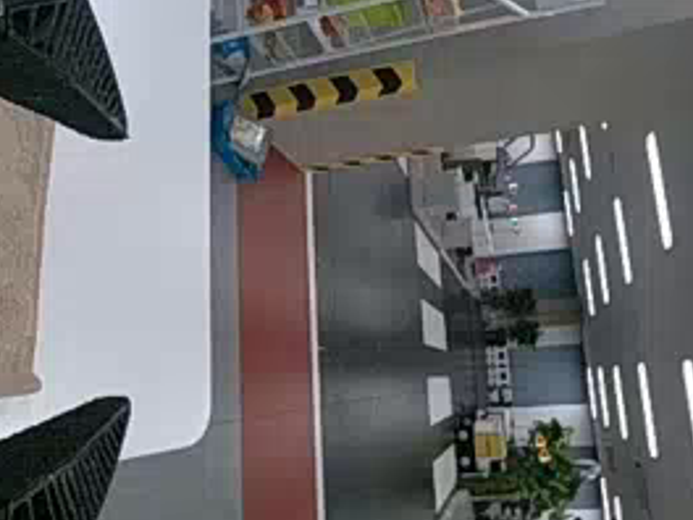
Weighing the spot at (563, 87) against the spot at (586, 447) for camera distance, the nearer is the spot at (563, 87).
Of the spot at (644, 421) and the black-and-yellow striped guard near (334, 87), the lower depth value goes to the black-and-yellow striped guard near (334, 87).
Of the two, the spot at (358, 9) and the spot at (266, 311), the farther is the spot at (266, 311).
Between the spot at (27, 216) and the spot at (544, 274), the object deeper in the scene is the spot at (544, 274).
